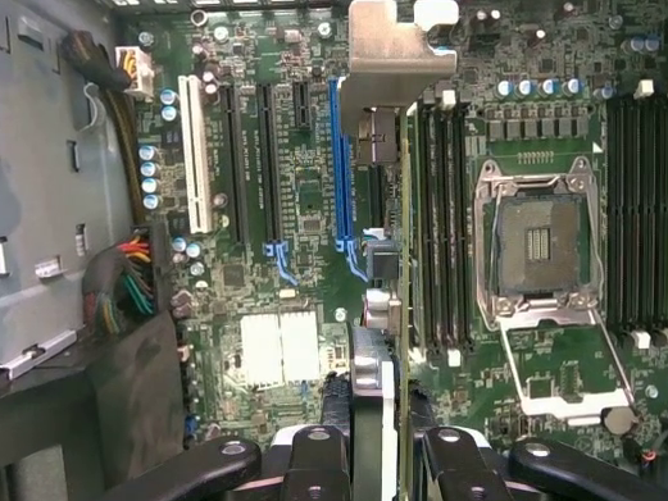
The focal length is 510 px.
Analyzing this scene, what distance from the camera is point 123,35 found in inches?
11.03

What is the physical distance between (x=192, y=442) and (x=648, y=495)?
0.277 m

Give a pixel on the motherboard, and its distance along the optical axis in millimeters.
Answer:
[250, 301], 301 millimeters

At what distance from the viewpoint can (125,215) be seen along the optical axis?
28.2cm

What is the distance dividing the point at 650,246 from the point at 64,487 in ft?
1.059

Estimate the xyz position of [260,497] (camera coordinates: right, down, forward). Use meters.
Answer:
(-0.013, 0.046, 0.094)

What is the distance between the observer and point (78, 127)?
238 millimetres

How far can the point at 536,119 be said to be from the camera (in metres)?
0.288

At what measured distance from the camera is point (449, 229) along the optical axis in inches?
11.62

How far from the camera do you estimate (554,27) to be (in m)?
0.286

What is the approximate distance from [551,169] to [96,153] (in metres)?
0.253

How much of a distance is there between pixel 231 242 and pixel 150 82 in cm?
9.9

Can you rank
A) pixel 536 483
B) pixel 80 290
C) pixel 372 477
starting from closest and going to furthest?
pixel 536 483 → pixel 372 477 → pixel 80 290

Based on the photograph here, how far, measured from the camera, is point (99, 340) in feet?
0.729

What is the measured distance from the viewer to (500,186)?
292 millimetres

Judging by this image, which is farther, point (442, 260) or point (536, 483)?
point (442, 260)

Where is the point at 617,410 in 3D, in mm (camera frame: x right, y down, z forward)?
(177, 100, 309)

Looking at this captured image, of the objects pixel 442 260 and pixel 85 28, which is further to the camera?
pixel 442 260
